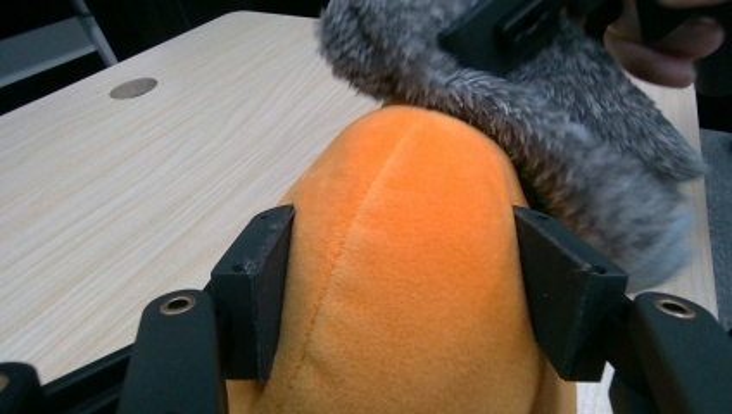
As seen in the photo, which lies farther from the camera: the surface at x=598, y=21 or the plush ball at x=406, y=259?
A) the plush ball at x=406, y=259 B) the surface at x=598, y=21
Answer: B
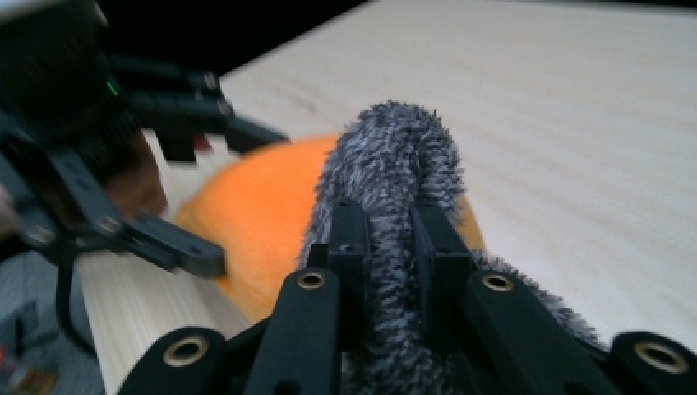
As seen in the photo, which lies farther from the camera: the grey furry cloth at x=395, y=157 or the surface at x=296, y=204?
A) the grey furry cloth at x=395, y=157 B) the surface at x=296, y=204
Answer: B
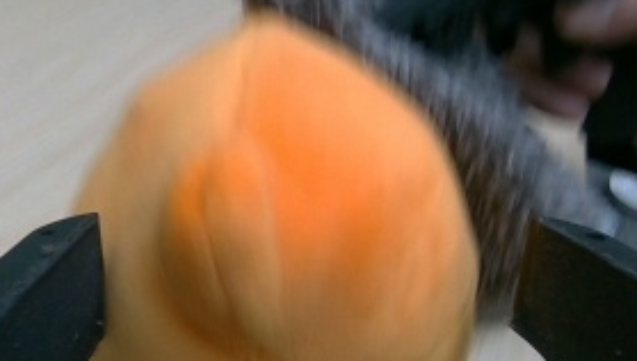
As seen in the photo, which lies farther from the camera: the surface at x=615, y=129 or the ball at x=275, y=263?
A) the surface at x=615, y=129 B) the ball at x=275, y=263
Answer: A
